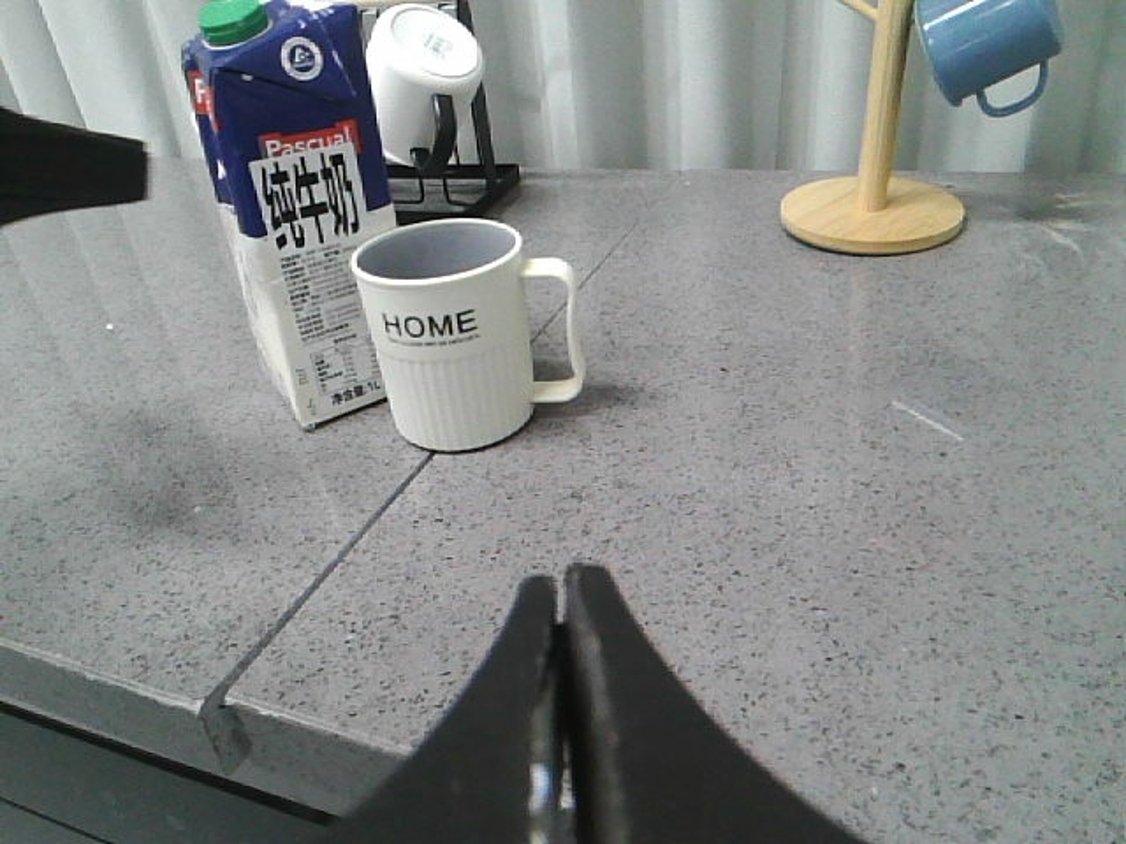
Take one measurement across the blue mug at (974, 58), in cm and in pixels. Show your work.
Actual span ≈ 7.1 cm
Edges: (928, 58), (1047, 58)
Apparent span = 1047 − 928 = 119 px
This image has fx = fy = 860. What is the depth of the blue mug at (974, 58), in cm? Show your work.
Distance = focal length × actual span / apparent span = 860 × 7.1 / 119 = 51.3 cm
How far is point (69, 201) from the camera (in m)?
0.33
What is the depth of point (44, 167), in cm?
31.5
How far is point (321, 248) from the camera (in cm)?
42.4
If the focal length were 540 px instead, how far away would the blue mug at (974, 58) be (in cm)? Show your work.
Distance = focal length × actual span / apparent span = 540 × 7.1 / 119 = 32.2 cm
